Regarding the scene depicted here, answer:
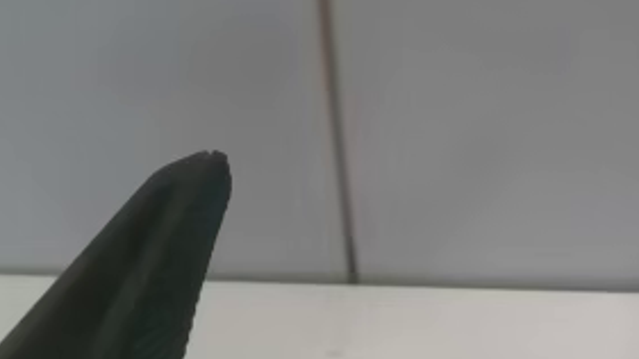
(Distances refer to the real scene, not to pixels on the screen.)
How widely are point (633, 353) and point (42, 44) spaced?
9.33 inches

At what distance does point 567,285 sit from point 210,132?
156mm

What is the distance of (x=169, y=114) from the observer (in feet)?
0.856

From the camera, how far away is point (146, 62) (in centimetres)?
24.7

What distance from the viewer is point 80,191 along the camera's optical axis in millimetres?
293

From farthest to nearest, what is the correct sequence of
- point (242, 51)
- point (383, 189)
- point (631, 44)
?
point (383, 189), point (242, 51), point (631, 44)

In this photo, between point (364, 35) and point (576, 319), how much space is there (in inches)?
5.78

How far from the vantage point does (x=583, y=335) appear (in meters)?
0.281

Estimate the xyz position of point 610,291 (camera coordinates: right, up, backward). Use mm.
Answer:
(122, -47, -295)

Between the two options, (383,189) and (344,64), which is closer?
(344,64)

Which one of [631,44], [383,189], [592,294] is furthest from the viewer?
[592,294]

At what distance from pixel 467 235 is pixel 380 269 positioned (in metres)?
0.041

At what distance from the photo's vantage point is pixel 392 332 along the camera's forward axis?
292 mm

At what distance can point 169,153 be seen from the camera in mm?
273

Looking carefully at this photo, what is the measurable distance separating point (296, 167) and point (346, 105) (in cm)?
3.4

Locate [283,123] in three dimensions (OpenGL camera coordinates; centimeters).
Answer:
(-1.1, 1.9, -25.6)

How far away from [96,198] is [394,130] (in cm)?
11.9

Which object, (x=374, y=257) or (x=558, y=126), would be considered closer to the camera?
(x=558, y=126)

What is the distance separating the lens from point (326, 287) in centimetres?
31.2

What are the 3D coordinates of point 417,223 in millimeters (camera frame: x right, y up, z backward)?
(38, -17, -283)

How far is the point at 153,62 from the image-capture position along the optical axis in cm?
24.6

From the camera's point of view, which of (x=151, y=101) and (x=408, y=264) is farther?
(x=408, y=264)

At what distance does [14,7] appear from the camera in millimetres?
239
